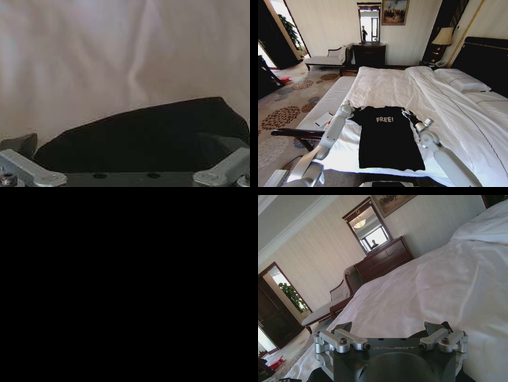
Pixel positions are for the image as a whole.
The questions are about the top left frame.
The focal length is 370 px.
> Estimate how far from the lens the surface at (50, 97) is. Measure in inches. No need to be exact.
9 inches
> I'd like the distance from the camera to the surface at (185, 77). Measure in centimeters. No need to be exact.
31 centimeters
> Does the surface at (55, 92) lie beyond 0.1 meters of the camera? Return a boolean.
true
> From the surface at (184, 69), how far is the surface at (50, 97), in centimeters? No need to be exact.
13 centimeters
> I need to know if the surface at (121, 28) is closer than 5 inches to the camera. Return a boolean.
false
